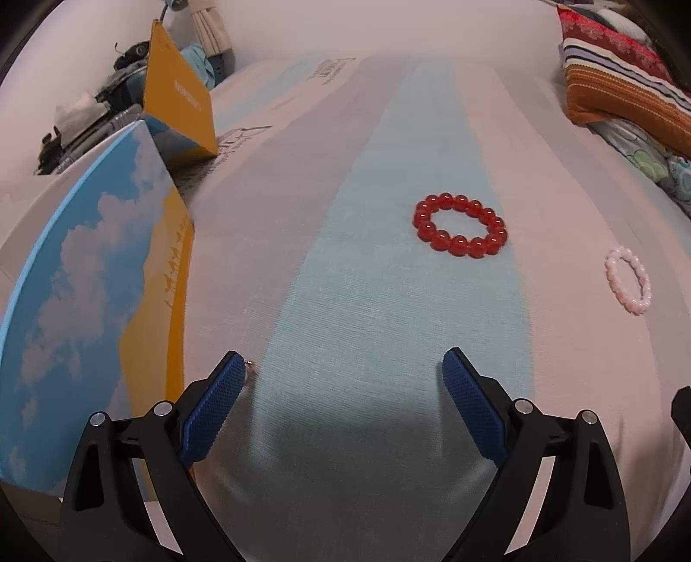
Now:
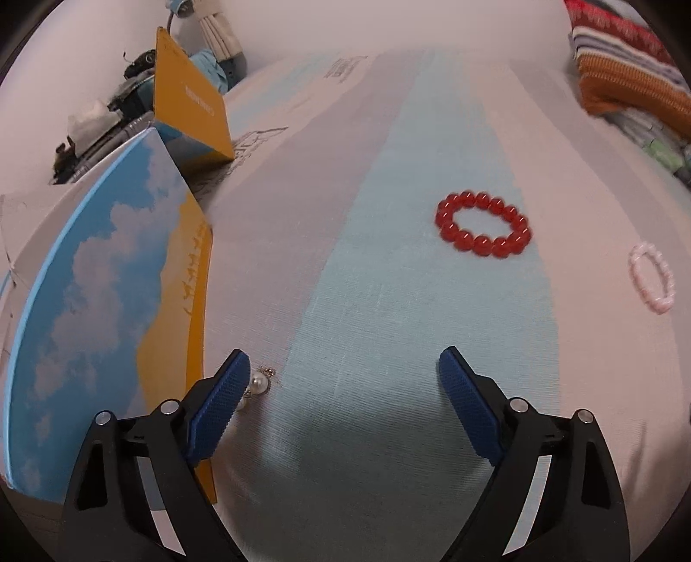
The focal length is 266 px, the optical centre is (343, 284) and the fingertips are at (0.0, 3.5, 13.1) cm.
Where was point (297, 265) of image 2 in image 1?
[277, 260]
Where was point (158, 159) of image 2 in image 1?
[145, 151]
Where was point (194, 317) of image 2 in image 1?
[175, 310]
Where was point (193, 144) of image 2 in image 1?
[179, 139]
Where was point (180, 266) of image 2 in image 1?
[162, 258]
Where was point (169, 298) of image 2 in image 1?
[152, 290]
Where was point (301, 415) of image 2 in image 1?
[282, 406]
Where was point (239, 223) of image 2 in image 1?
[221, 219]
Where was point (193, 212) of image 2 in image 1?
[176, 206]
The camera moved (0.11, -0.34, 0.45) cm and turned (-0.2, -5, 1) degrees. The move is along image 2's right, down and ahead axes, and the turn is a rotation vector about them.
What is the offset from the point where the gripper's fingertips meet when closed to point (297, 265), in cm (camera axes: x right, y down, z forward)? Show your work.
In image 1: (277, 260)
Lens distortion: small
With the camera's turn undone = (277, 260) rotated by (0.2, 5, -1) degrees = (301, 260)
Disparity in y = 260 - 265 = -5 px, too small to triangulate
Depth by eye: about 18.3 cm
Right of the camera = (x - centre x) * depth / focal length = (297 - 343) * 18.3 / 266 = -3.2 cm
Down from the camera = (y - centre y) * depth / focal length = (265 - 284) * 18.3 / 266 = -1.3 cm
From the fingertips = (right, down, depth) - fingertips = (-3.2, -1.3, 18.3) - (0.0, 3.5, 13.1) = (-3.2, -4.8, 5.2) cm
Between the fingers? no
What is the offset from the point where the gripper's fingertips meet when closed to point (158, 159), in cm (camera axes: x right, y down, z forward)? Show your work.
In image 1: (145, 151)
Lens distortion: too large to triangulate
Depth by eye: about 14.3 cm
Right of the camera: about -13.4 cm
Down from the camera: about -9.1 cm
From the fingertips = (right, down, depth) - fingertips = (-13.4, -9.1, 14.3) - (0.0, 3.5, 13.1) = (-13.4, -12.6, 1.2) cm
Between the fingers? no
